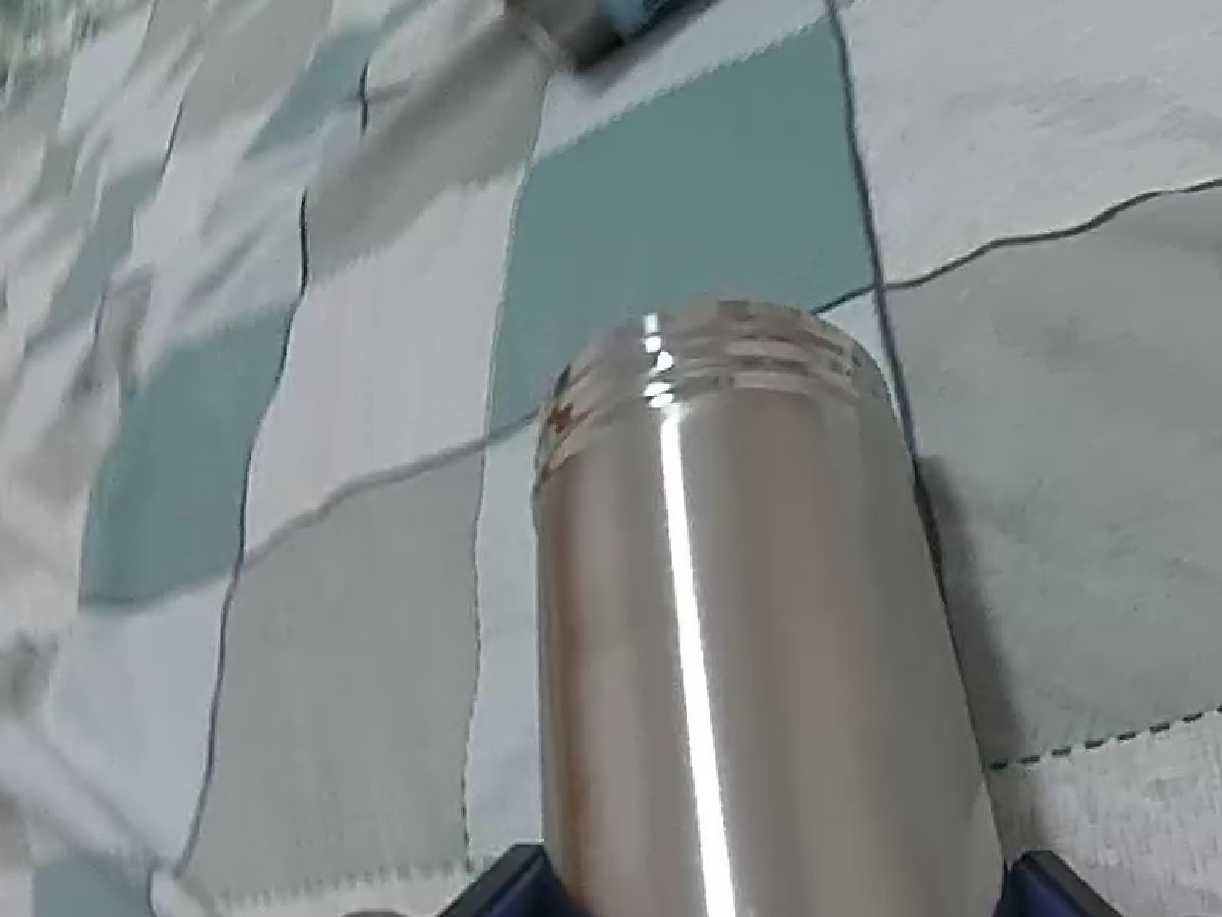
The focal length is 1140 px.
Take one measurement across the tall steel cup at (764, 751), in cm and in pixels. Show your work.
Real size ≈ 5.1 cm
Opposite edges: (545, 786), (970, 720)
Size in pixels = √((970 - 545)² + (786 - 720)²) = 430 px
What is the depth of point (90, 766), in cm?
29.4
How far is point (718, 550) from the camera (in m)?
0.131
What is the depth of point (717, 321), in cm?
14.7
